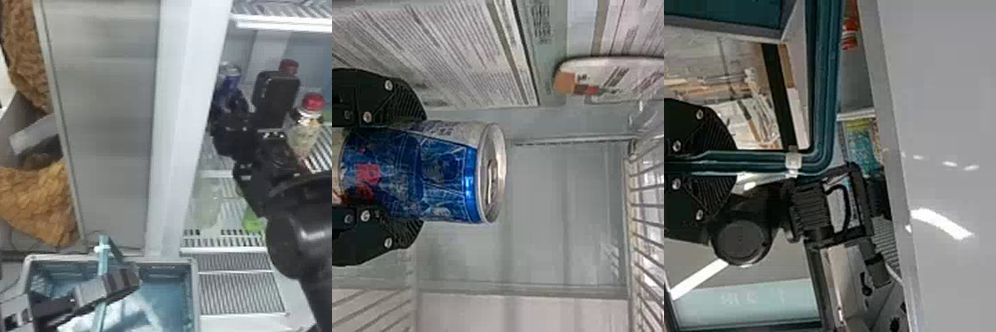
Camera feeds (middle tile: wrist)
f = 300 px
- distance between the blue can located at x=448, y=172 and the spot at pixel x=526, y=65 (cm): 7.9
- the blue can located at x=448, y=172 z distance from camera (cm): 13.3
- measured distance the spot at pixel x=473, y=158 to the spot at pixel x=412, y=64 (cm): 7.5
